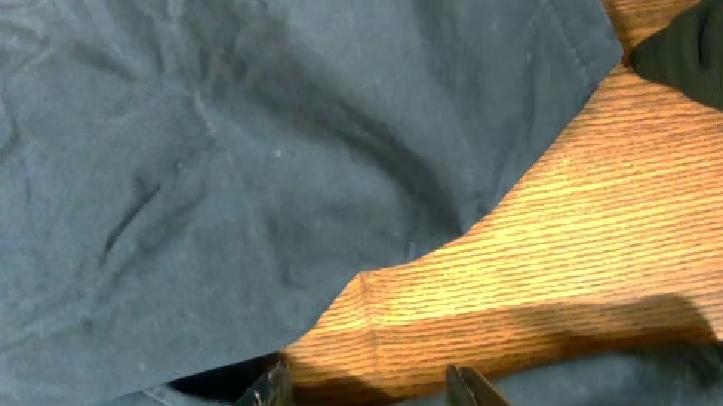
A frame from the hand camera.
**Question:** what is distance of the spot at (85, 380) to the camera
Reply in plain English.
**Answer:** The estimated depth of the spot at (85, 380) from the camera is 18.4 cm.

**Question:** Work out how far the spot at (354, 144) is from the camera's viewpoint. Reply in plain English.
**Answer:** The spot at (354, 144) has a depth from the camera of 16.6 cm.

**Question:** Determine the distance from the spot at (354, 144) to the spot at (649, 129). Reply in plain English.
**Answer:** The distance of the spot at (354, 144) from the spot at (649, 129) is about 10.3 cm.

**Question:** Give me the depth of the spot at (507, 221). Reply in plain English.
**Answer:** The spot at (507, 221) lies at roughly 16.8 cm from the camera.

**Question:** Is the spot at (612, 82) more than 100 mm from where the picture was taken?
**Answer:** yes

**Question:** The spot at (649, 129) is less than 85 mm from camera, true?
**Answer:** no

